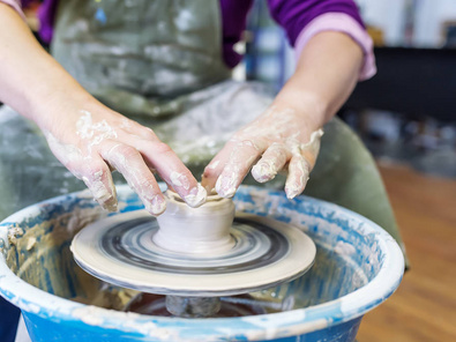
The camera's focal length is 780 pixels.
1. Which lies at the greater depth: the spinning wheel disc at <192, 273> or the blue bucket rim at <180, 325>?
spinning wheel disc
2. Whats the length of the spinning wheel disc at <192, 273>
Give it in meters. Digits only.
0.33
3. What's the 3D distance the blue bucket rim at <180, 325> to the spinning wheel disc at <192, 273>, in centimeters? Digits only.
20
